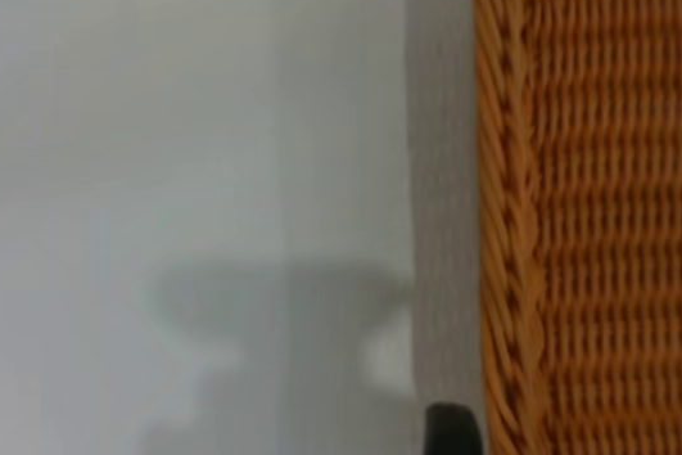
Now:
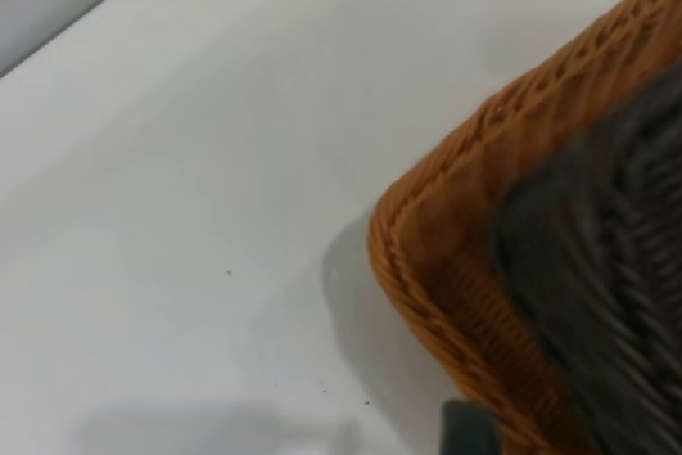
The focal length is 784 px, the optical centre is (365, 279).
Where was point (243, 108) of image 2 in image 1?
out of view
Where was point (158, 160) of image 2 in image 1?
out of view
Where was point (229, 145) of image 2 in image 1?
out of view
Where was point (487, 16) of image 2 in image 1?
out of view
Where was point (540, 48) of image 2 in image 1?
out of view
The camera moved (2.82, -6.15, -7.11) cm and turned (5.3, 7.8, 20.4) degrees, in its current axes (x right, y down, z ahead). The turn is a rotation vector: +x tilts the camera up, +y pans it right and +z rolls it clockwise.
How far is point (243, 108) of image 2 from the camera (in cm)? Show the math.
In image 1: out of view, so can't triangulate
Estimated depth ≈ 44.4 cm
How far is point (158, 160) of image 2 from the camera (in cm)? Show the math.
In image 1: out of view, so can't triangulate
Estimated depth ≈ 42.9 cm
